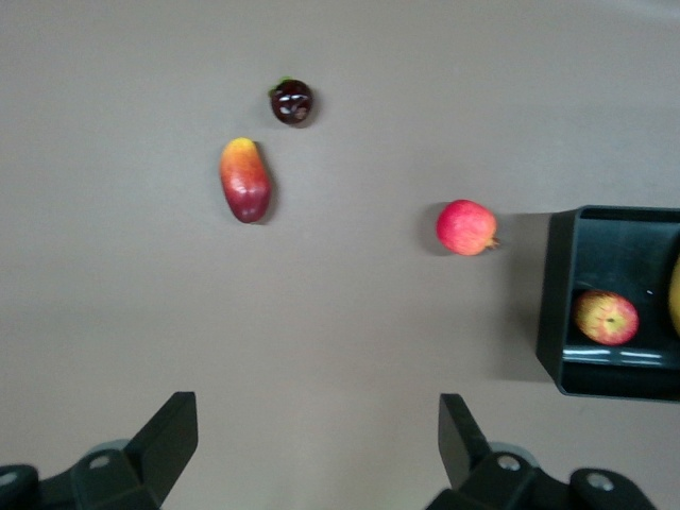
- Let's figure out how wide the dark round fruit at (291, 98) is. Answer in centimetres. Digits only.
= 5.8
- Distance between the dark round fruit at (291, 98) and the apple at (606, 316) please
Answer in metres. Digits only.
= 0.512
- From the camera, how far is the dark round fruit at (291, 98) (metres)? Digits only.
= 0.559
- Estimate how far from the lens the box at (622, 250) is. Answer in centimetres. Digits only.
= 58.8
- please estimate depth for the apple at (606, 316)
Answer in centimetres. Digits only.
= 54.0
